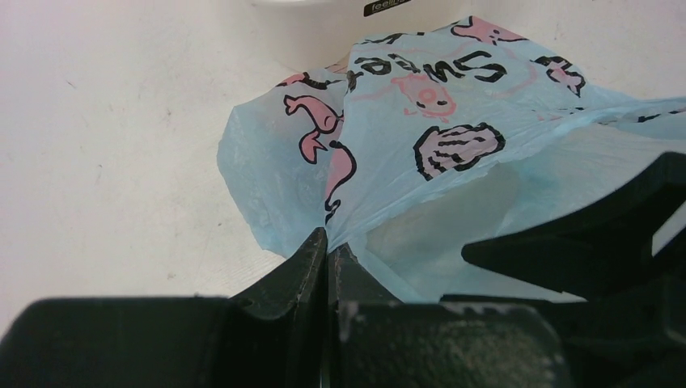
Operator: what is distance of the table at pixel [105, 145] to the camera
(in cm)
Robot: approx. 39.3 cm
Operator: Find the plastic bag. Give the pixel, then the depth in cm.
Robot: [404, 153], 14.7 cm
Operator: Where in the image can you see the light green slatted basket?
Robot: no light green slatted basket in this image
